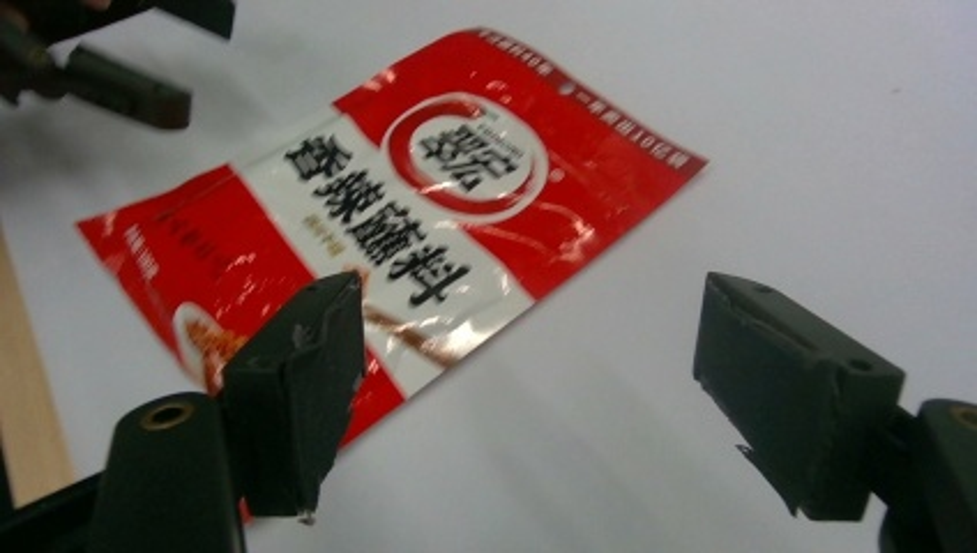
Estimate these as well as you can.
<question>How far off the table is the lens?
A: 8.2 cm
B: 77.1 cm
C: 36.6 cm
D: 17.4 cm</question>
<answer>D</answer>
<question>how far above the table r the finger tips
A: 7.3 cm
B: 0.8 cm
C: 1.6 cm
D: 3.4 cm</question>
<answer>A</answer>
